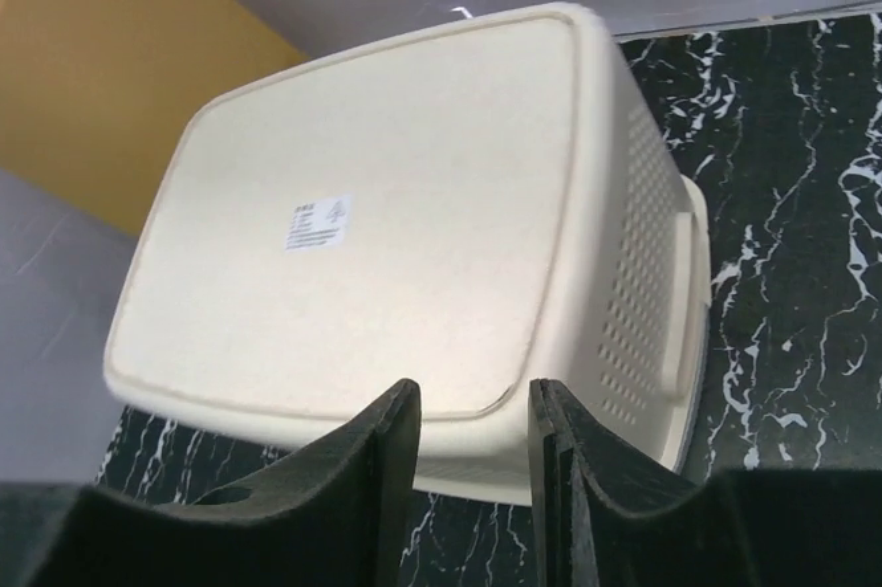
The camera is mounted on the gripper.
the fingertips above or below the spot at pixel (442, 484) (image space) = above
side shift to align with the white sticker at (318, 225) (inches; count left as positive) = +3.6
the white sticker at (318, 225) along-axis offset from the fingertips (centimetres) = 16.5
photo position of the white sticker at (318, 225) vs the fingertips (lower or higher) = higher
